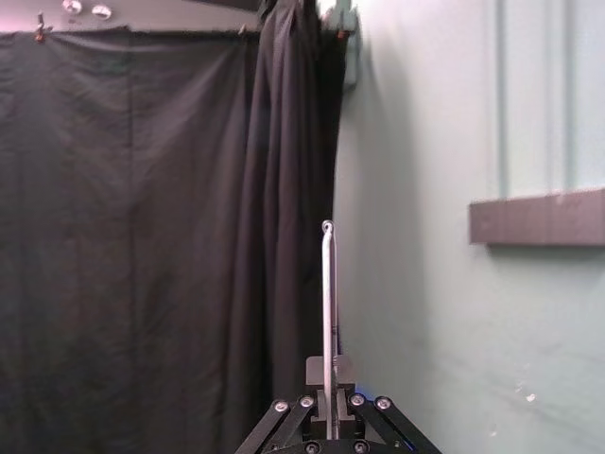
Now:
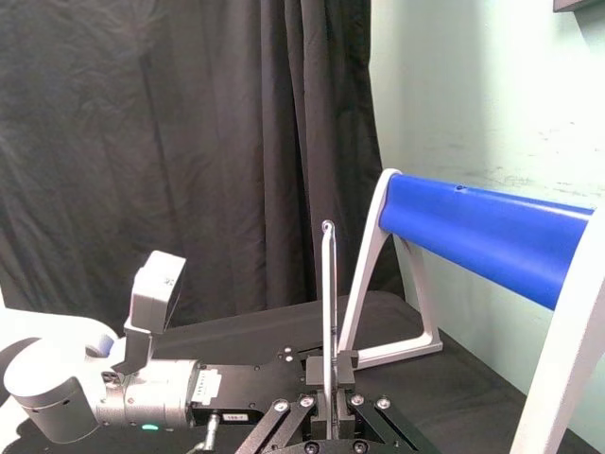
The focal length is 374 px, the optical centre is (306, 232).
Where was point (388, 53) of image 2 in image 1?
[348, 221]
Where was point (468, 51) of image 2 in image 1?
[412, 243]
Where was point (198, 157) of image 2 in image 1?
[168, 299]
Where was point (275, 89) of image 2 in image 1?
[249, 252]
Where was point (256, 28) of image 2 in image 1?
[238, 198]
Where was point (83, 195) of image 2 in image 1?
[44, 325]
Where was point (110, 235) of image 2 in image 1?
[62, 369]
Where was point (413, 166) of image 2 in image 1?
[366, 322]
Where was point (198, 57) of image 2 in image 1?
[183, 212]
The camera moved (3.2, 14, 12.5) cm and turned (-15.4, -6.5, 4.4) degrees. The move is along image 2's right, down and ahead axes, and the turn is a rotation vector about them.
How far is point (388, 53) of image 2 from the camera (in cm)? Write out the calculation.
Same point in image 1: (348, 221)
Lens distortion: small
Without the rotation = (348, 221) rotated by (15.4, 6.5, -4.4) degrees = (390, 111)
Parallax in y = 111 - 53 = 58 px
Pixels from centre = 111 - 232 = -121 px
Depth = (focal length * move down - pixels from centre * move ahead) / parallax = (374 * 14 - (-121) * 12.5) / 58 = (5236 - (-1512.5)) / 58 = 6748.5 / 58 = 116.4 cm
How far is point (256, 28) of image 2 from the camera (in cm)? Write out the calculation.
Same point in image 1: (238, 198)
Lens distortion: small
Without the rotation = (238, 198) rotated by (15.4, 6.5, -4.4) degrees = (272, 97)
Parallax in y = 97 - 28 = 69 px
Pixels from centre = 97 - 232 = -135 px
Depth = (focal length * move down - pixels from centre * move ahead) / parallax = (374 * 14 - (-135) * 12.5) / 69 = (5236 - (-1687.5)) / 69 = 6923.5 / 69 = 100.3 cm
